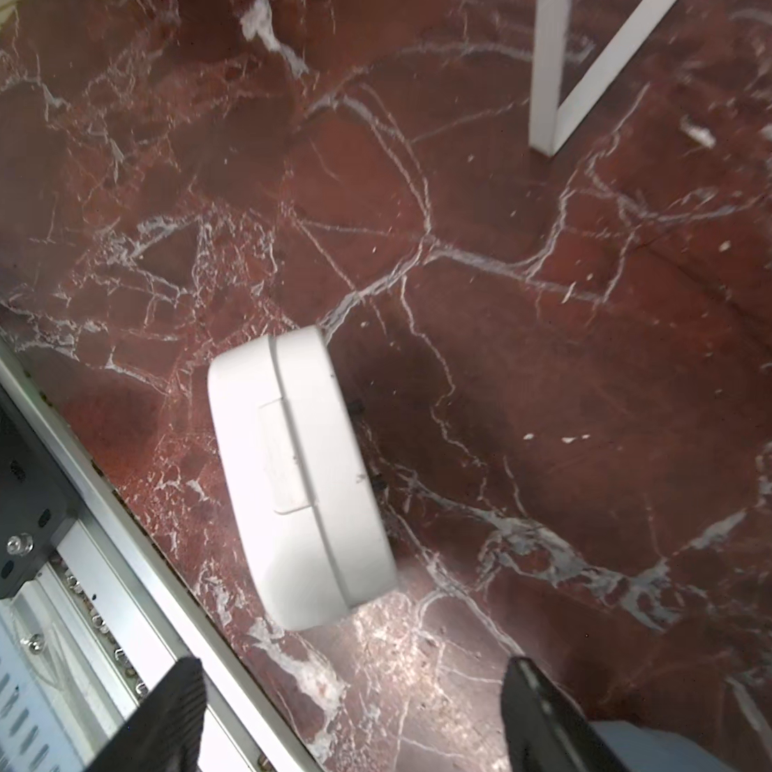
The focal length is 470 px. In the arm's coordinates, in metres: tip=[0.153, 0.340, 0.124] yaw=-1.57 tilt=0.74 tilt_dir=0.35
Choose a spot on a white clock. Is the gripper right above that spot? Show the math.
White clock: at (301, 478)
Where the gripper would land: (433, 601)
Gap right in the picture ≈ -0.023 m
Gap up in the picture ≈ 0.041 m
Picture right, in the arm's axes = (cos(yaw), sin(yaw)) = (cos(-1.57), sin(-1.57)) = (0.001, -1.000)
Picture up, in the arm's axes = (-sin(yaw), cos(yaw)) = (1.000, 0.001)
Move = gap right × picture right + gap up × picture up = -0.023 × (0.001, -1.000) + 0.041 × (1.000, 0.001) = (0.041, 0.023) m
Target = tip + move = (0.153, 0.340) + (0.041, 0.023) = (0.194, 0.363) m
Distance to move = √(0.041² + 0.023²) = 0.047 m
Lined up (within 0.02 m)? 0.047 ≥ 0.02, so no
